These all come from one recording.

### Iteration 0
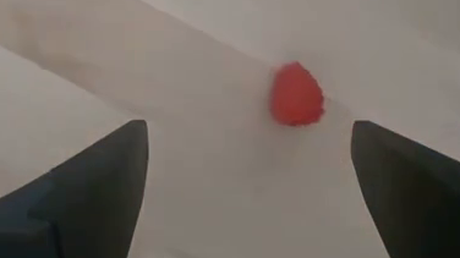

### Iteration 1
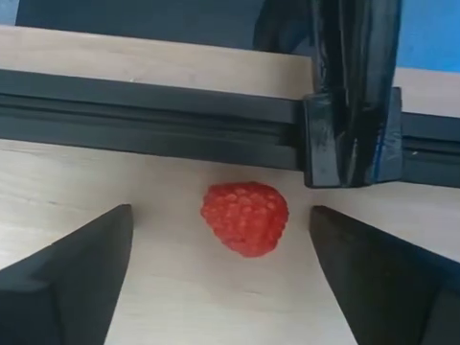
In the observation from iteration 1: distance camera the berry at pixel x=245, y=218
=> 10.2 cm
